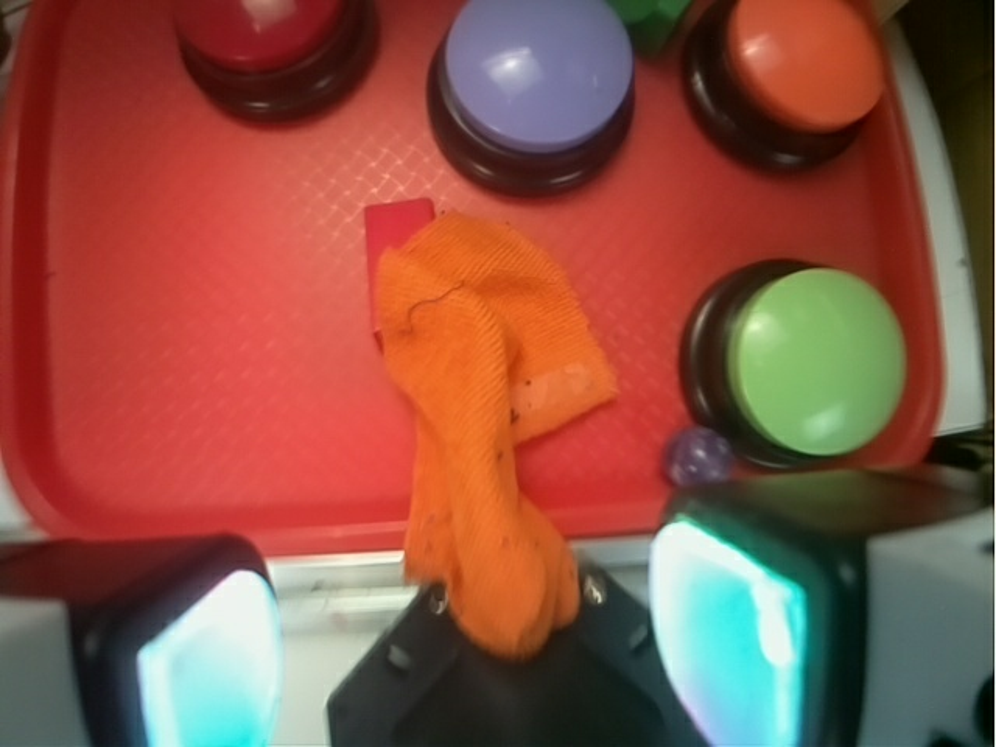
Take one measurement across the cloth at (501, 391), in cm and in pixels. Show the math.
Real size: about 16.5 cm
Edges: (483, 221), (530, 655)
Size in the image = sqrt((530 - 483)^2 + (655 - 221)^2) = 437 px
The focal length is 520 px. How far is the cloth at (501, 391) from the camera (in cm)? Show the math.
Distance from the camera = focal length * real size / size in the image = 520 * 16.5 / 437 = 19.6 cm
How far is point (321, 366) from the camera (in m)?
0.225
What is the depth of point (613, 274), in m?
0.223
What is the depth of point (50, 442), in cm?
22.1
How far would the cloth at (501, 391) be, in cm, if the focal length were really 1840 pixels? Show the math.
Distance from the camera = focal length * real size / size in the image = 1840 * 16.5 / 437 = 69.5 cm
